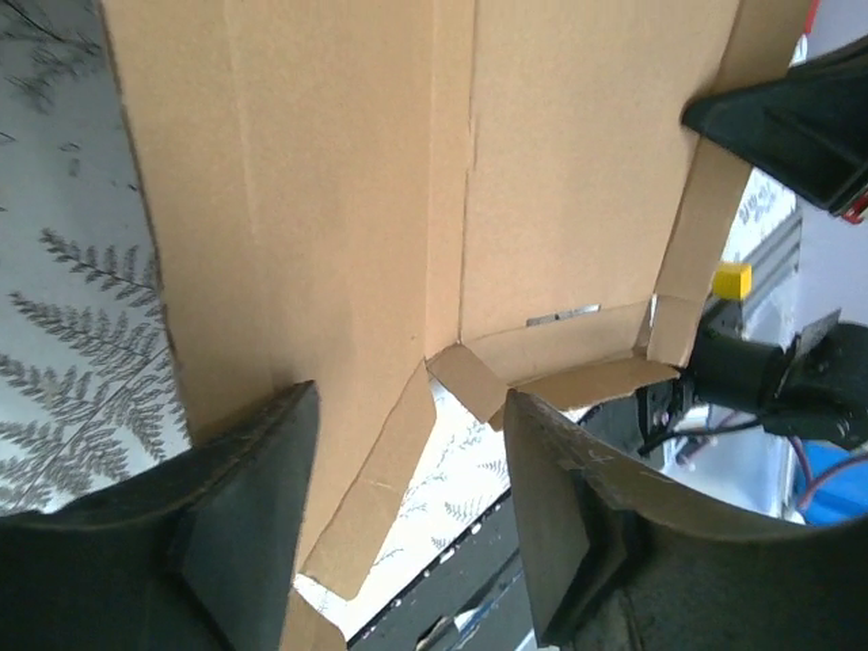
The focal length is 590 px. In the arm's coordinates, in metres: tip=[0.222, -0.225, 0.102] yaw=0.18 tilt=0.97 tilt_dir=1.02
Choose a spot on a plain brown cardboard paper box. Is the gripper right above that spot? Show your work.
Plain brown cardboard paper box: pixel (429, 175)
Where the gripper would land: (327, 376)
Error right in the picture: about 0.071 m
Error up in the picture: about 0.061 m
Picture right, in the arm's axes = (cos(yaw), sin(yaw)) = (cos(0.18), sin(0.18)) = (0.984, 0.179)
Picture up, in the arm's axes = (-sin(yaw), cos(yaw)) = (-0.179, 0.984)
Move = error right * picture right + error up * picture up = 0.071 * (0.984, 0.179) + 0.061 * (-0.179, 0.984) = (0.059, 0.073) m
Goal = tip + move = (0.222, -0.225) + (0.059, 0.073) = (0.281, -0.152) m
Distance to move = sqrt(0.059^2 + 0.073^2) = 0.094 m
Lined up (within 0.02 m)? 0.094 >= 0.02, so no
